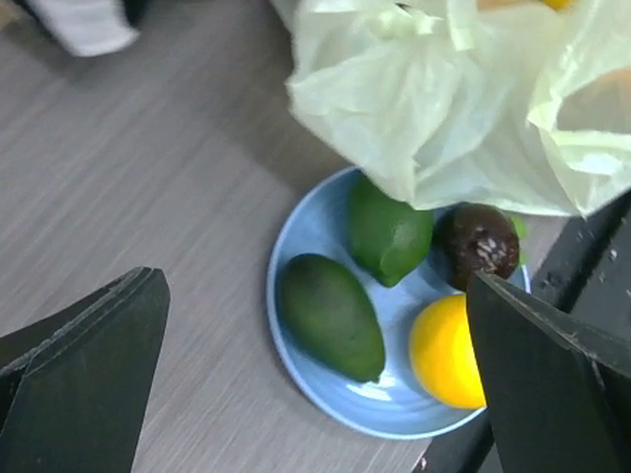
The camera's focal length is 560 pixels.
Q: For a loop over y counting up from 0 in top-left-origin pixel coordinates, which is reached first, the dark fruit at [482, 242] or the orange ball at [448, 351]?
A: the dark fruit
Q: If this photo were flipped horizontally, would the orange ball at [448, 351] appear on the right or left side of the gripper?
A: left
